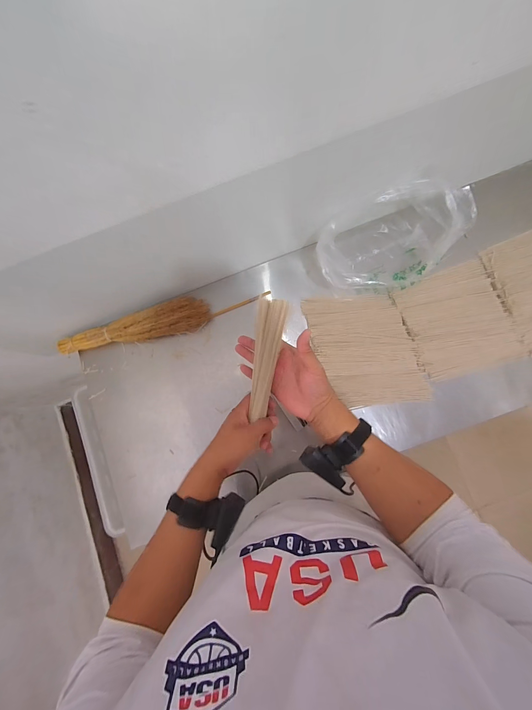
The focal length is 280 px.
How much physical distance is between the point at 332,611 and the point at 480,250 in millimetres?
885

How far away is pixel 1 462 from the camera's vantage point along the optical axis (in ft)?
3.66

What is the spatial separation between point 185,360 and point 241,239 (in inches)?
13.93

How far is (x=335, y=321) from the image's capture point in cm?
73.4

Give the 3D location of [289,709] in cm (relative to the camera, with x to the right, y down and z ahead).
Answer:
(1.4, 21.5, 16.8)

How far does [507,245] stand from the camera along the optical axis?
0.73m

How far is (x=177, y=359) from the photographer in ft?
2.51

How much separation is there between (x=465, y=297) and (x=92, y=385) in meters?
1.04

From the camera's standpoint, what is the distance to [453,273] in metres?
0.74

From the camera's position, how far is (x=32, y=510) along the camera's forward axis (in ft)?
3.70

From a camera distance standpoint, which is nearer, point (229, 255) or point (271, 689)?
point (271, 689)

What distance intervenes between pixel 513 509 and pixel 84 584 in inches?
81.24

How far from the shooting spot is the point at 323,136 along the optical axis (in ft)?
2.07

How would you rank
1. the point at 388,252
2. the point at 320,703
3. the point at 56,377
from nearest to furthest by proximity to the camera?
the point at 320,703
the point at 388,252
the point at 56,377

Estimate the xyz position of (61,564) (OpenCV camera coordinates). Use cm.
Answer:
(-82.6, 84.6, 112.1)

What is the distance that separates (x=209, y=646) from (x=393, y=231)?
2.928 ft

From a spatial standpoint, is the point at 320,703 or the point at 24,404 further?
the point at 24,404

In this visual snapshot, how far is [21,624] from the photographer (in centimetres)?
96.1

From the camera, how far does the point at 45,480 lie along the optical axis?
4.056ft

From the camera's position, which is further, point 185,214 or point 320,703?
point 185,214

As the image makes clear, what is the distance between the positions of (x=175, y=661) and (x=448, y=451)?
1.71m

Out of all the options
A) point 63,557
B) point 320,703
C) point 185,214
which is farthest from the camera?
point 63,557

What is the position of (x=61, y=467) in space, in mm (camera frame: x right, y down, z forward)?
(-977, 540, 1326)
